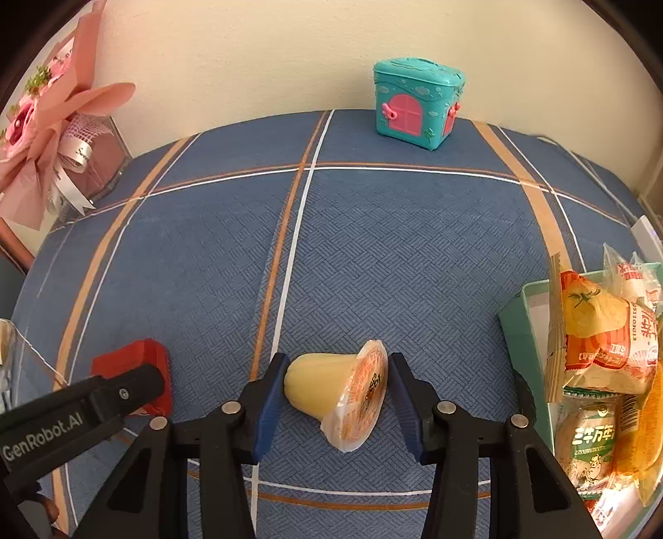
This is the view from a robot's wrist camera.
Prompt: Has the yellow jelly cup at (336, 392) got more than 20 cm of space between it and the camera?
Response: No.

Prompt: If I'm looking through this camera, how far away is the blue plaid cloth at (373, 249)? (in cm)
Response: 15.6 cm.

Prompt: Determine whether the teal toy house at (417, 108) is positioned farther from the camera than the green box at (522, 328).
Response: Yes.

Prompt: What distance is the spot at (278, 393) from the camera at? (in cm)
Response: 9.6 cm.

